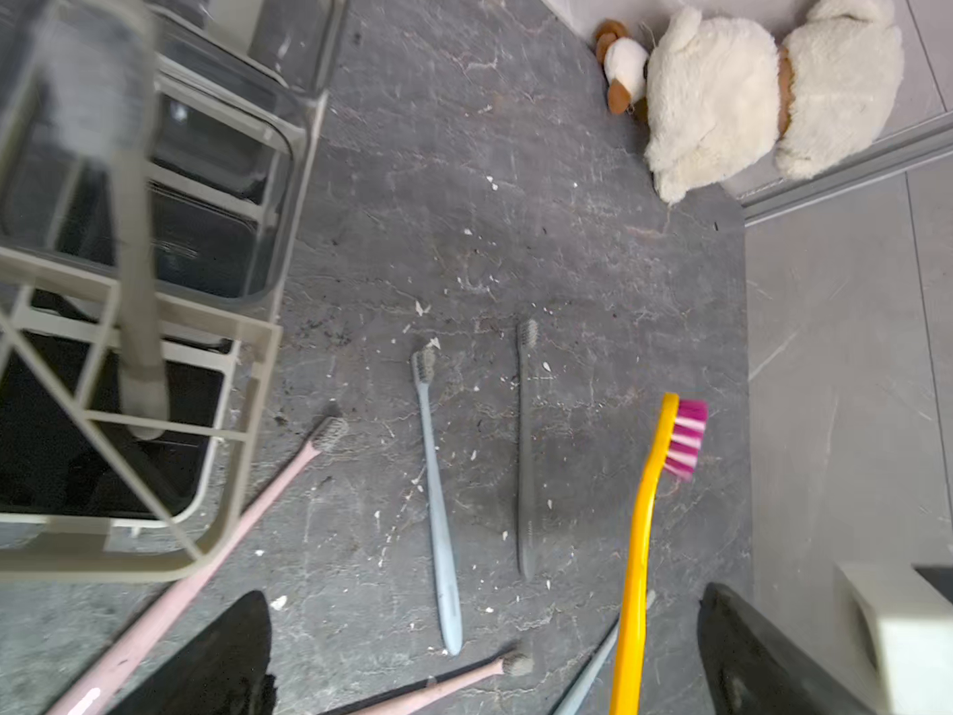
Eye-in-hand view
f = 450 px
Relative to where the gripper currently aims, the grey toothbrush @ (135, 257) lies 8 centimetres left and 6 centimetres up.
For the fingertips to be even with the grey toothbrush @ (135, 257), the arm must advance 5 centimetres.
